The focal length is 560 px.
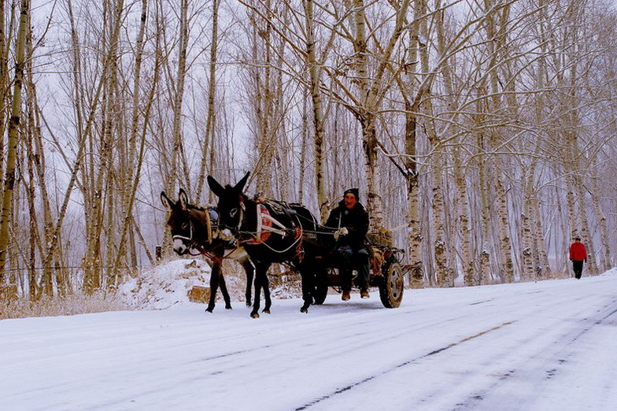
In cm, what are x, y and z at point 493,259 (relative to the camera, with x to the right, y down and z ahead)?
(1837, 534, 5541)

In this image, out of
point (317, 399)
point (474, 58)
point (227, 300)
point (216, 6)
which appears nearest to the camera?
point (317, 399)

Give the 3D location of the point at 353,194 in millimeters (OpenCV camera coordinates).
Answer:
(710, -167, 8773)

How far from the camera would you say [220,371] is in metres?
3.51

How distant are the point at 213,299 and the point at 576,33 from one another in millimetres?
26498

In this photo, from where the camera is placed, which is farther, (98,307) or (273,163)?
(273,163)

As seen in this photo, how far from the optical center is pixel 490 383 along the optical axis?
10.5ft

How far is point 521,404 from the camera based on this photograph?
276cm

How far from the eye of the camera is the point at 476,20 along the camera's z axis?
12.6 meters

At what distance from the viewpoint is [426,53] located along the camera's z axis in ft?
68.8

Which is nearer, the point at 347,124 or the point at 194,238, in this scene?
the point at 194,238

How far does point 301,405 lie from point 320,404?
0.32ft

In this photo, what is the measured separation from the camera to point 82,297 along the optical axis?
980 cm

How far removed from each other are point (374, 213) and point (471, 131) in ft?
9.97

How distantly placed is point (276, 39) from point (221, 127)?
15742 mm

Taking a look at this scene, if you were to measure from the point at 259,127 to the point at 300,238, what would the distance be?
16.8m

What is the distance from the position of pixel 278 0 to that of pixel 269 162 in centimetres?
680

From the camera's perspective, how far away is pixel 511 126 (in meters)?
13.2

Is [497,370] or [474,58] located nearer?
[497,370]

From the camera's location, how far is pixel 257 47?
22438 mm

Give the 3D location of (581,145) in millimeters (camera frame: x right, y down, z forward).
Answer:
(19175, -4221, 39188)

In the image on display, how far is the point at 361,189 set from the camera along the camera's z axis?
3944 centimetres

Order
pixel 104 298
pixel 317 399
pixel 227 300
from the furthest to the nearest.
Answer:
pixel 104 298, pixel 227 300, pixel 317 399
